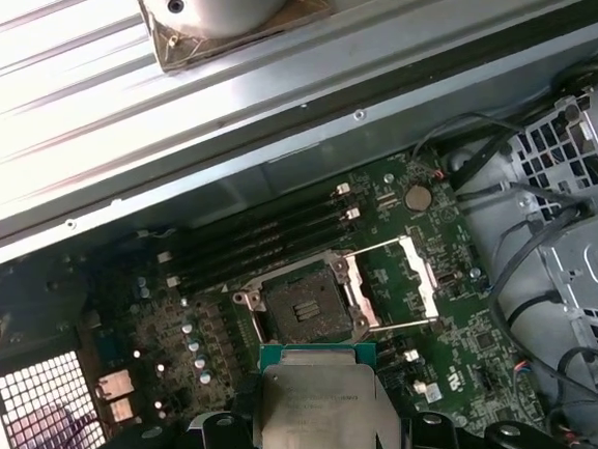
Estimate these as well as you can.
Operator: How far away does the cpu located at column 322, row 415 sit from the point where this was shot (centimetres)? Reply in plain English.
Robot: I'd say 15.2 centimeters.
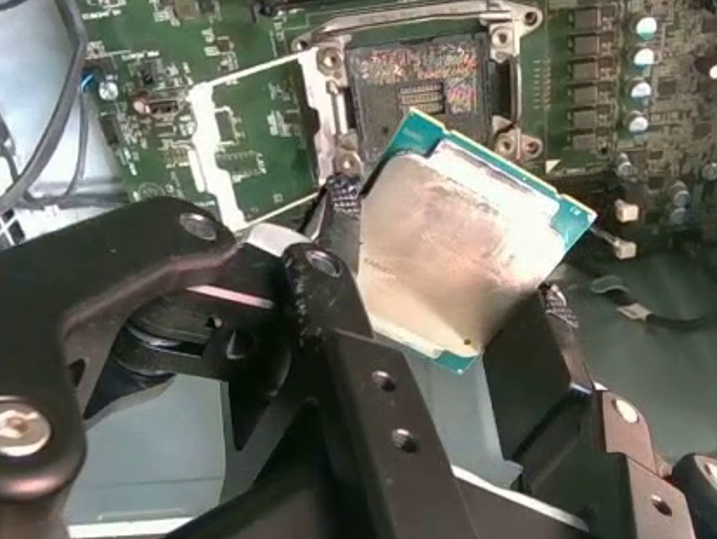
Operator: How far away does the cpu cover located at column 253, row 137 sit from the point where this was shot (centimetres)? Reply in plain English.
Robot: I'd say 31.5 centimeters.
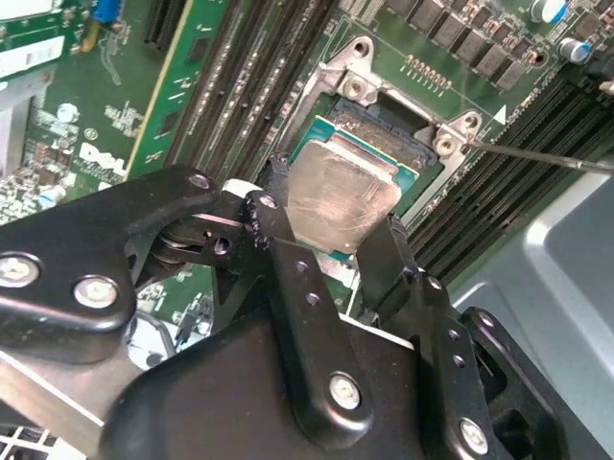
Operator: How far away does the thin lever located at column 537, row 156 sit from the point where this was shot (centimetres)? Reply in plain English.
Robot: I'd say 12.7 centimeters.
